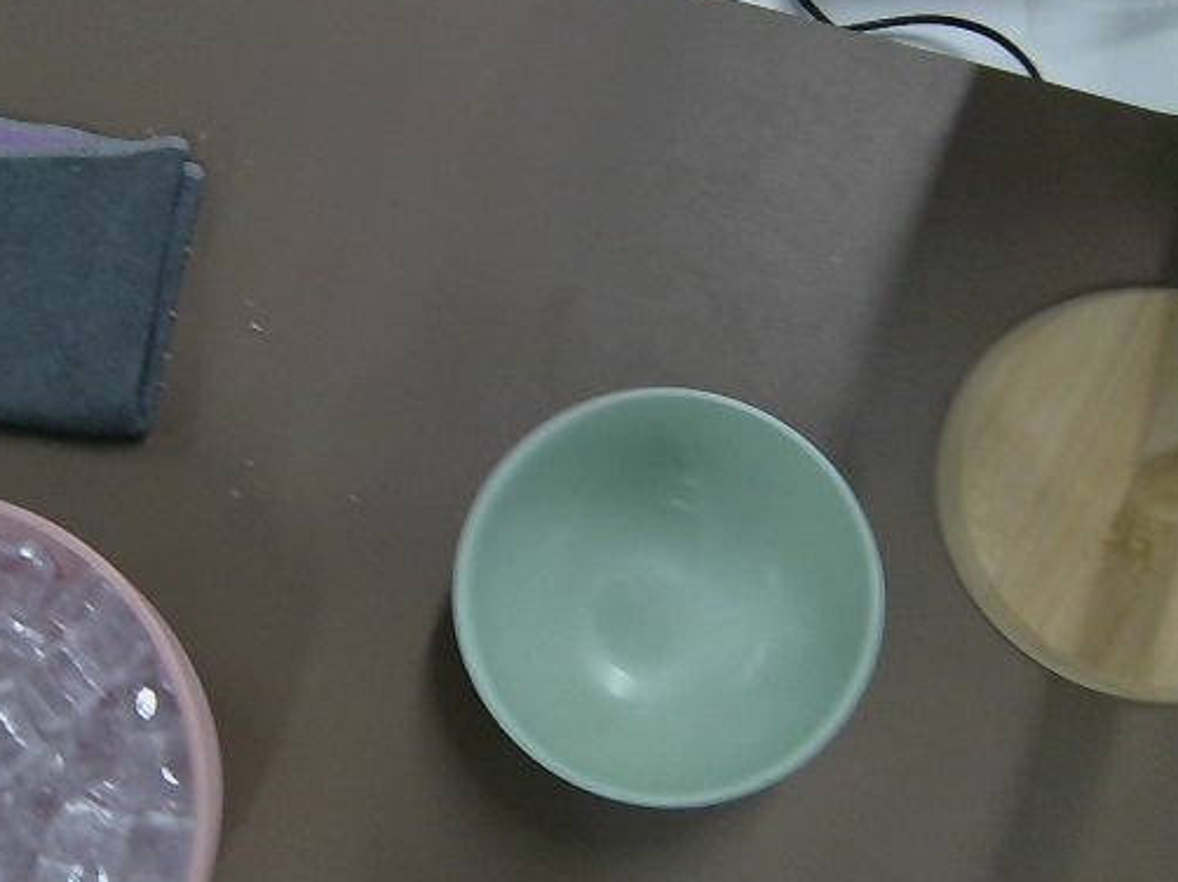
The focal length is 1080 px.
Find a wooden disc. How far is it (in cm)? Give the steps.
Location: (1104, 493)
Edges: (1082, 296), (1082, 686)
Apparent size = 686 - 296 = 390 px
Actual size ~ 14.1 cm
Depth = focal length * actual size / apparent size = 1080 * 14.1 / 390 = 39.0 cm
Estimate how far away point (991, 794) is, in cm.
37.9
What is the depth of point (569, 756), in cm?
34.8
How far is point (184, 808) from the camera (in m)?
0.324
